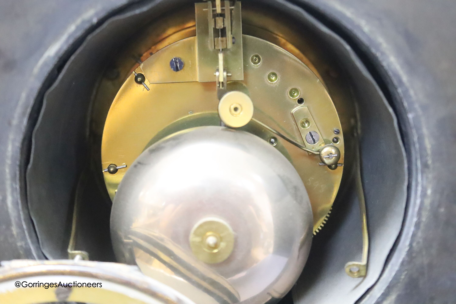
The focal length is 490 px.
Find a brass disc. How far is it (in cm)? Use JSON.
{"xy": [201, 110], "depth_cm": 17.8}
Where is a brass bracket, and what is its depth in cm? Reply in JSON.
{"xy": [363, 264], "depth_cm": 15.4}
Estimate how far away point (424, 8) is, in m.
0.137
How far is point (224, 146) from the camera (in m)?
0.151
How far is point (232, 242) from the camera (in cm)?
14.4
